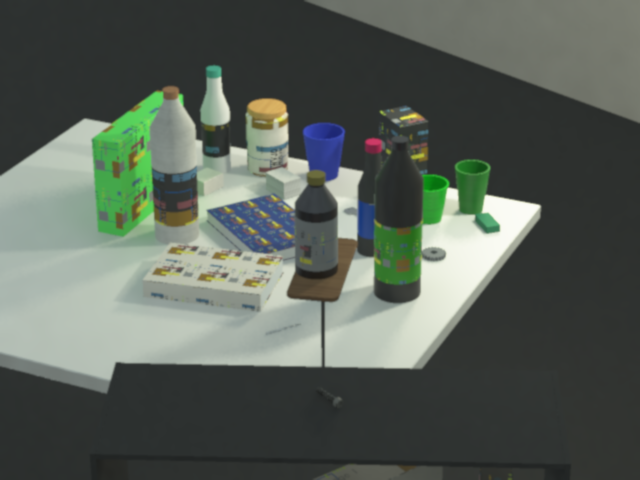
**What is the depth value of pixel (283, 225)?
[A] 1.81 meters
[B] 3.43 meters
[C] 0.95 meters**
[B]

**Report the depth value at the cup at (471, 185).
[A] 2.41 meters
[B] 3.48 meters**
[B]

**What's the range from the camera to the box at (125, 169)?
[A] 6.51 meters
[B] 23.89 meters
[C] 12.47 meters
[D] 3.40 meters**
[D]

**Using depth, how far is the cup at (471, 185) from the jar at (266, 136)?
[A] 0.46 meters
[B] 0.29 meters
[C] 1.09 meters
[D] 0.71 meters**
[A]

**How far off is the bottle at (215, 125) from the box at (125, 169)?
[A] 0.16 meters
[B] 0.22 meters
[C] 0.31 meters
[D] 0.11 meters**
[C]

**How far from the camera would you say pixel (368, 461) is?
[A] 3.68 meters
[B] 1.19 meters
[C] 0.68 meters
[D] 2.09 meters**
[D]

**What's the 3D distance pixel (251, 105) to pixel (368, 461)?
[A] 1.67 meters
[B] 0.46 meters
[C] 0.24 meters
[D] 0.87 meters**
[A]

